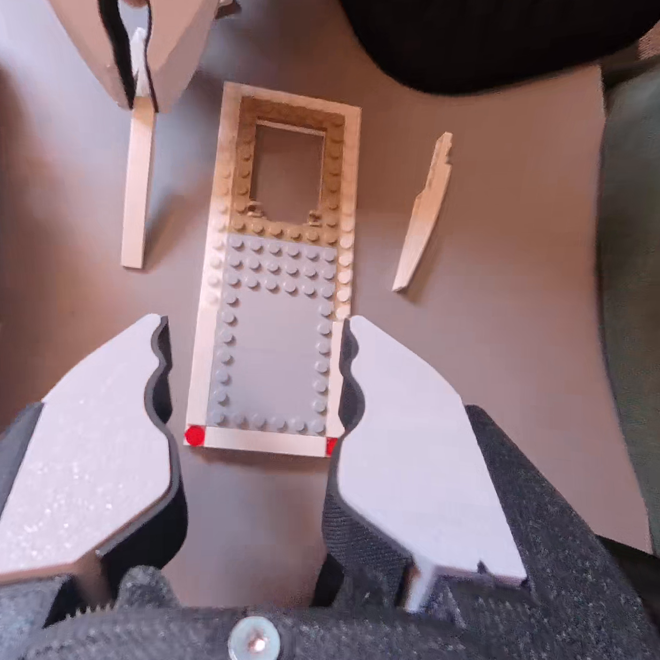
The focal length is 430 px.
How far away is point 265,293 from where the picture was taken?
182 mm

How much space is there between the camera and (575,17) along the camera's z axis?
24.2cm

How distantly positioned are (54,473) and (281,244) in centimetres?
13.7

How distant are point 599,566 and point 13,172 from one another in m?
0.22

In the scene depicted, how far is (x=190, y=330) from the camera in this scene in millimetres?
172

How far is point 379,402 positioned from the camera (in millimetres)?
95

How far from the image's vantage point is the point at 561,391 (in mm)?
222

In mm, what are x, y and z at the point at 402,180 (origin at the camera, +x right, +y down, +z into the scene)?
(31, -71, 218)

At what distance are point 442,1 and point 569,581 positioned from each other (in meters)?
0.24

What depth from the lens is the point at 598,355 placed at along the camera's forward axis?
23.2 cm

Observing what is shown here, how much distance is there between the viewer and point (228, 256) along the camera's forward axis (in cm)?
18.0

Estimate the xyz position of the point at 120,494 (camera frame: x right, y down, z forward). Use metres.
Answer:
(-0.035, 0.028, 0.066)

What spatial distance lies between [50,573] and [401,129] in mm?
226

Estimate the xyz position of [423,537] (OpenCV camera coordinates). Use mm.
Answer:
(13, 32, 68)

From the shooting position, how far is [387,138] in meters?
0.22

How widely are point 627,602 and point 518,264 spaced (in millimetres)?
184

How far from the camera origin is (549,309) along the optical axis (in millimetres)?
229
